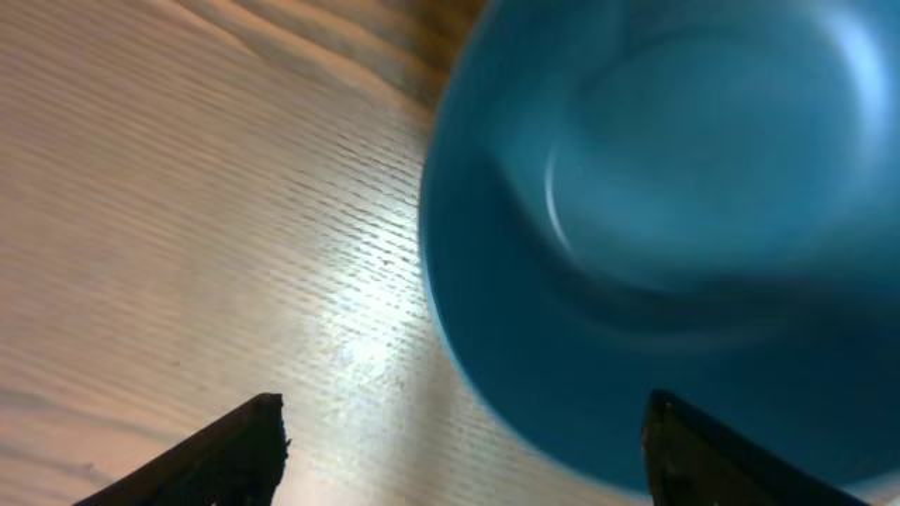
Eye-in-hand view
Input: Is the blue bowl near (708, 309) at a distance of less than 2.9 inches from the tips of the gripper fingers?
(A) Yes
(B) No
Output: (B)
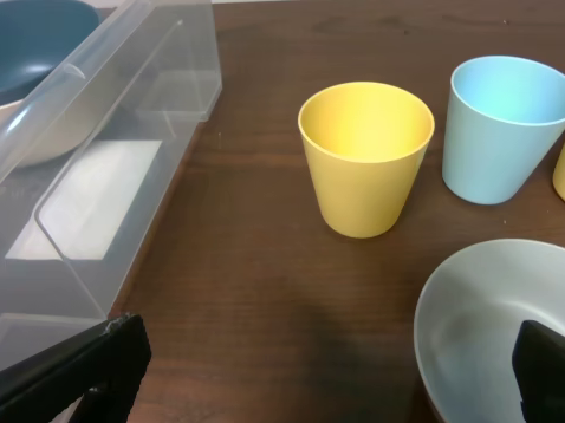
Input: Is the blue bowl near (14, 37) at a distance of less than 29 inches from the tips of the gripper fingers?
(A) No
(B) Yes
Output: (B)
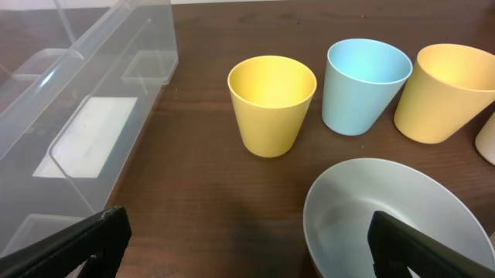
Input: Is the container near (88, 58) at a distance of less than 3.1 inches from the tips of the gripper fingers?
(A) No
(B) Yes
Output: (A)
